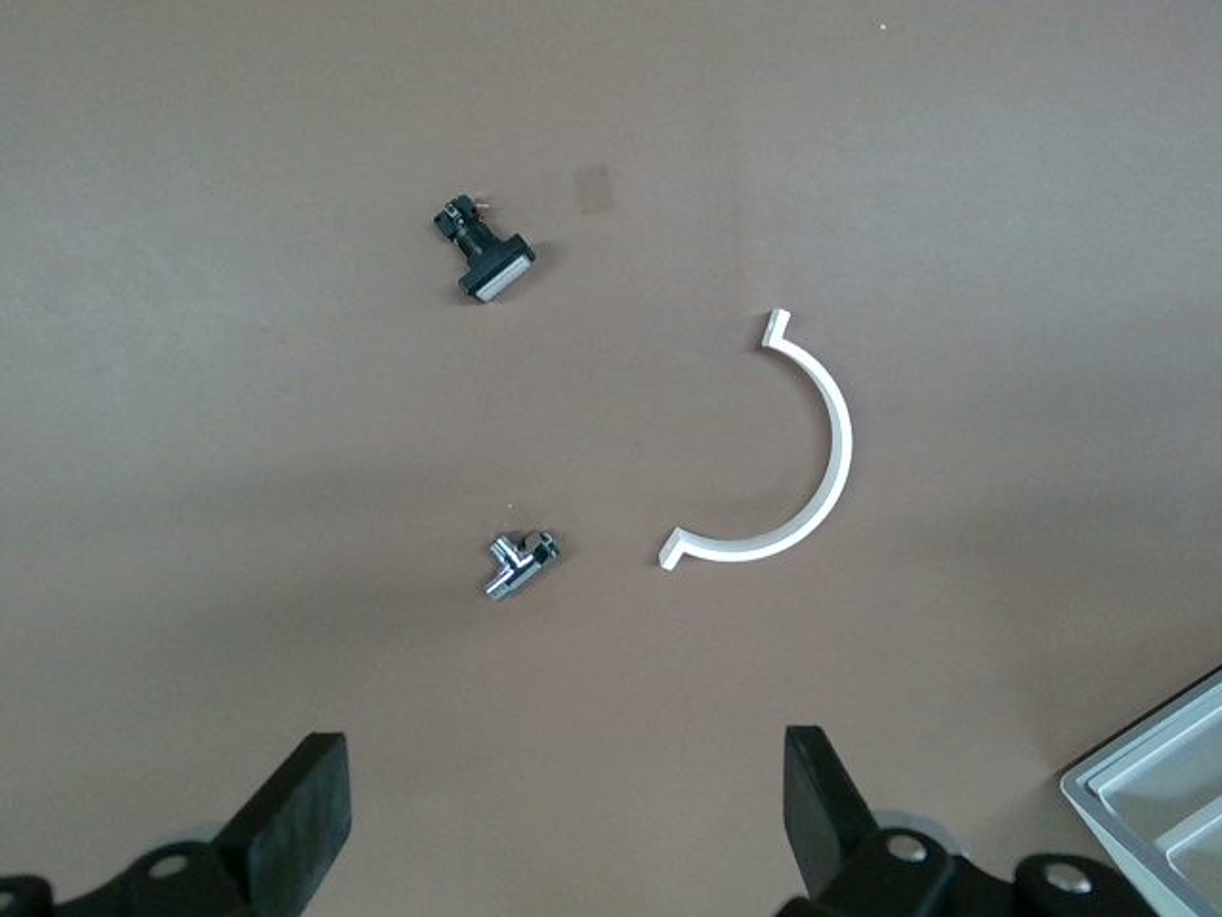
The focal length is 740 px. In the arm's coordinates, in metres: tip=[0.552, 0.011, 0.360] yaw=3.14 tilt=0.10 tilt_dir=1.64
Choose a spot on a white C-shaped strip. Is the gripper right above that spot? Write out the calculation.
White C-shaped strip: pixel (684, 543)
Where the gripper would land: (598, 458)
Gap right in the picture ≈ 0.060 m
Gap up in the picture ≈ -0.060 m
Picture right, in the arm's axes = (cos(yaw), sin(yaw)) = (cos(3.14), sin(3.14)) = (-1.000, 0.002)
Picture up, in the arm's axes = (-sin(yaw), cos(yaw)) = (-0.002, -1.000)
Move = gap right × picture right + gap up × picture up = 0.060 × (-1.000, 0.002) + (-0.060) × (-0.002, -1.000) = (-0.060, 0.060) m
Goal = tip + move = (0.552, 0.011) + (-0.060, 0.060) = (0.492, 0.071) m
Distance to move = √((-0.060)² + 0.060²) = 0.085 m
Lined up (within 0.02 m)? 0.085 ≥ 0.02, so no
